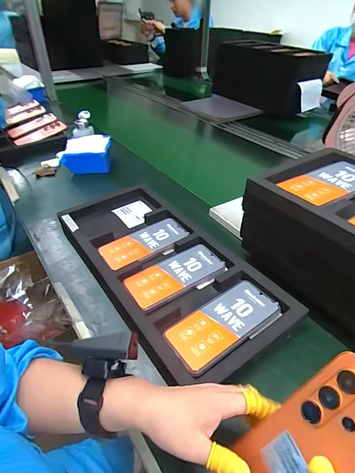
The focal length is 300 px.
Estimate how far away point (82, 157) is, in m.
0.850
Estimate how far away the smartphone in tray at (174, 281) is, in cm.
52.5
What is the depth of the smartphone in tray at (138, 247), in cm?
59.1
